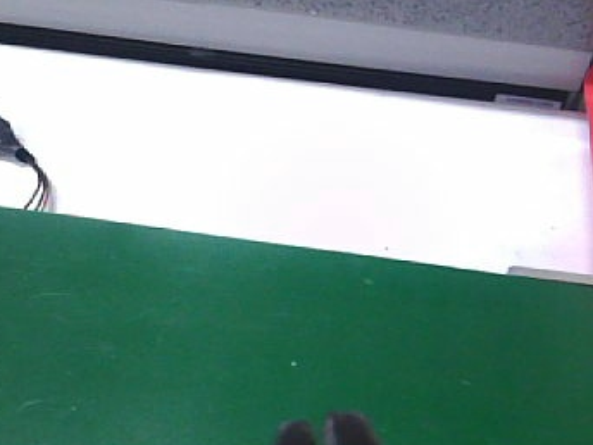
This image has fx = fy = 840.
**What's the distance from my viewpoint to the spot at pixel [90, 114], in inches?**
About 19.2 inches.

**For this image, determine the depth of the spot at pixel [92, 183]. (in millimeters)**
Its depth is about 455 millimeters.

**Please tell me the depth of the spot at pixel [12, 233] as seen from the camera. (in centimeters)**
Approximately 34.6 centimeters.

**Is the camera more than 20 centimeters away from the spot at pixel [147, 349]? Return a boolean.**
true

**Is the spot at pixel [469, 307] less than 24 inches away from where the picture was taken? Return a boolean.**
true

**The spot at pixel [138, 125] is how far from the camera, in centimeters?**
Around 48.5 centimeters.

